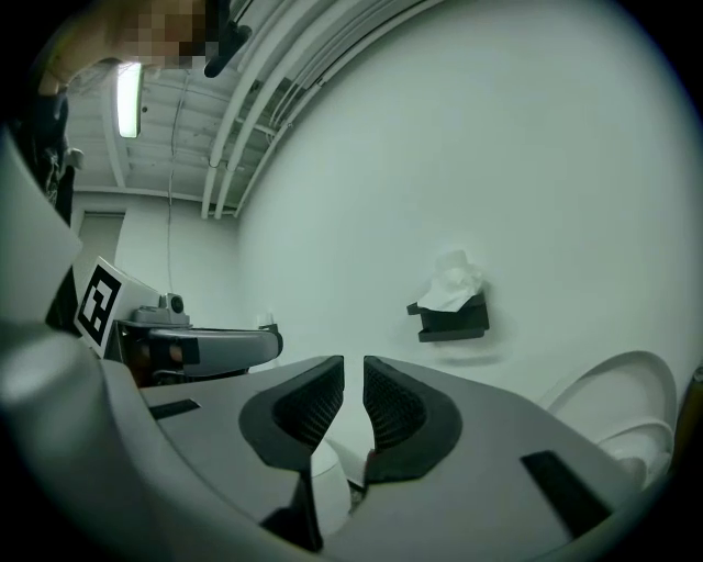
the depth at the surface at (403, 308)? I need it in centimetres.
The estimated depth of the surface at (403, 308) from the camera is 48.0 centimetres.
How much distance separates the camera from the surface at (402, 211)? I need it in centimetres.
The distance between the lens and the surface at (402, 211) is 47.9 centimetres.
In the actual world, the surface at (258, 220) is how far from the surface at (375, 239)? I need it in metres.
The direct distance between the surface at (258, 220) and the surface at (375, 239) works out to 1.281 metres.
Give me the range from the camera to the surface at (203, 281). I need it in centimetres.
Seen from the camera, the surface at (203, 281) lies at a depth of 154.9 centimetres.
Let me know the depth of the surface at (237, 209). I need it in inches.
The surface at (237, 209) lies at roughly 67.7 inches from the camera.
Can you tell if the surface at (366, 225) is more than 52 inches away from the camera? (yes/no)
no
